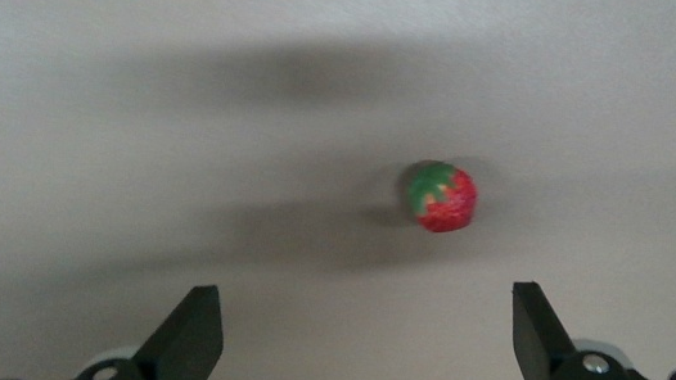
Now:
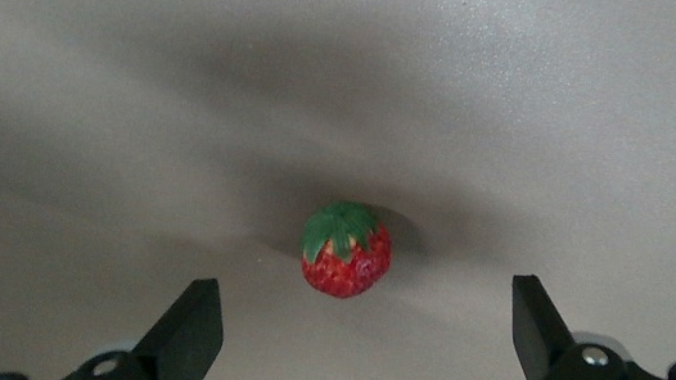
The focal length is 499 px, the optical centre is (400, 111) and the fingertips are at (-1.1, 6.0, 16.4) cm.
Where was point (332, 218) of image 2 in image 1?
[419, 181]
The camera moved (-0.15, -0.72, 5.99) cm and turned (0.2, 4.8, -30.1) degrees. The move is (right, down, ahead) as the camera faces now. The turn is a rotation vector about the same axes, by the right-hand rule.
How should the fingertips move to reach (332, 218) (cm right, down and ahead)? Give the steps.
Same point in image 1: (419, 181)
Lens distortion: small
With the camera's turn undone = (419, 181) rotated by (-0.2, -4.8, 30.1) degrees = (341, 172)
Parallax in y = 172 - 218 = -46 px
Pixels from centre = 172 - 111 = 61 px
Depth = (focal length * move down - pixels from centre * move ahead) / parallax = (499 * (-0.72) - 61 * 5.99) / (-46) = (-359.28 - 365.39) / (-46) = -724.67 / (-46) = 15.8 cm
Right of the camera = (x - centre x) * depth / focal length = (332 - 400) * 15.8 / 499 = -2.2 cm
Down from the camera = (y - centre y) * depth / focal length = (218 - 111) * 15.8 / 499 = 3.4 cm
Offset = (right, down, depth) - fingertips = (-2.2, 3.4, 15.8) - (-1.1, 6.0, 16.4) = (-1.1, -2.6, -0.6) cm
Is that point where the fingertips would close? no
